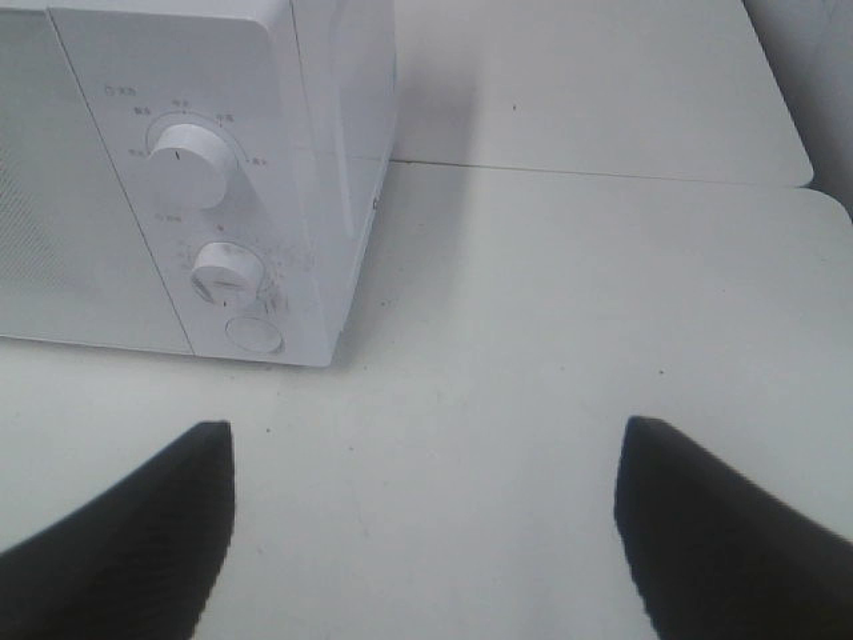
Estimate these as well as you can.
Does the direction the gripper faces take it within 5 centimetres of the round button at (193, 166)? No
